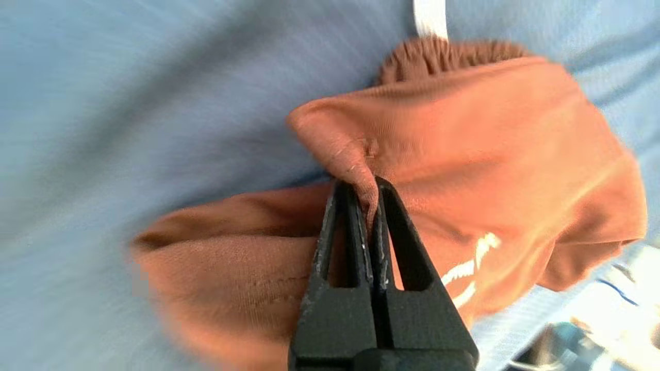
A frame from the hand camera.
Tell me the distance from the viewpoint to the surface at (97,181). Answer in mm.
114
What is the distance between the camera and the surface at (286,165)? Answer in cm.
14.9
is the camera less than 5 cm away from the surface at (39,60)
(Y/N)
N
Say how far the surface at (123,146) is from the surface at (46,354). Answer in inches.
3.2
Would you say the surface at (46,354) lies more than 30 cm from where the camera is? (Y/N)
N
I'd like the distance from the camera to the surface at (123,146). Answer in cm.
11.5
